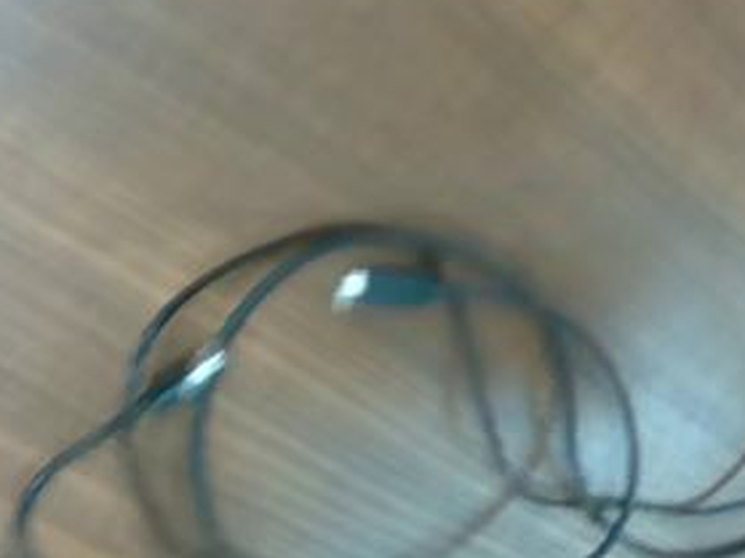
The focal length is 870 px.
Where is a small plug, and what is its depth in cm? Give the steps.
Location: (388, 287)
Edges: (336, 290), (443, 283)
Size in the image = sqrt((443 - 336)^2 + (290 - 283)^2) = 107 px
Real size ≈ 4.0 cm
Distance from the camera = focal length * real size / size in the image = 870 * 4.0 / 107 = 32.5 cm
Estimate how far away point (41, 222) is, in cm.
26.5
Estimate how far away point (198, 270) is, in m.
0.287
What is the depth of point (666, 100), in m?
0.339
